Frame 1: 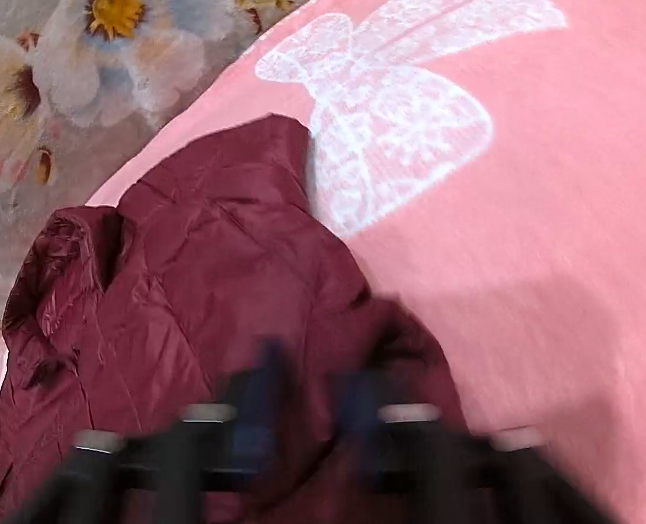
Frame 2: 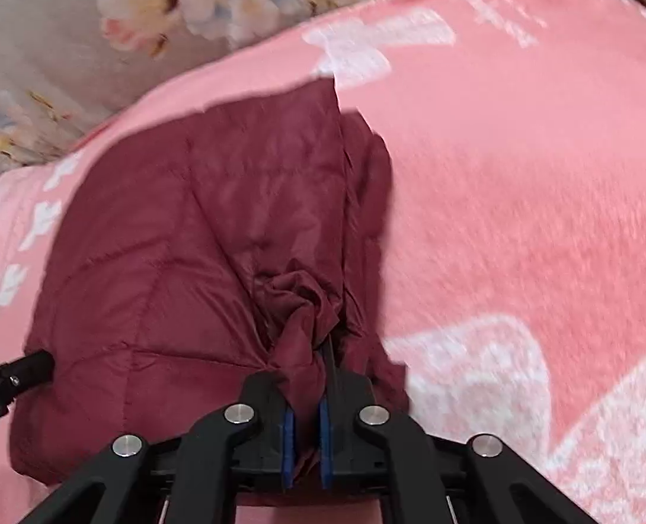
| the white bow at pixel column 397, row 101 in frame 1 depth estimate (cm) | 19.3 |
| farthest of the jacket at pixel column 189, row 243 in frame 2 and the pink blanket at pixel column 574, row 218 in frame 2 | pink blanket |
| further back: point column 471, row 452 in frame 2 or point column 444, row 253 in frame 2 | point column 444, row 253 in frame 2 |
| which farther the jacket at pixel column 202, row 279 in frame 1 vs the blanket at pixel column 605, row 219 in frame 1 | jacket |
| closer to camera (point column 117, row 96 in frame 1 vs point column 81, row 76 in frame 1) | point column 81, row 76 in frame 1 |
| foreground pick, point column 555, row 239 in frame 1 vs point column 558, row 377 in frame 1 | point column 558, row 377 in frame 1 |
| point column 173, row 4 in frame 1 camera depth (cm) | 27.5 |
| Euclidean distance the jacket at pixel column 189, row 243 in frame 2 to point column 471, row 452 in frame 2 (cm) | 14.6 |
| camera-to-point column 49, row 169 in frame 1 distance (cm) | 33.0 |
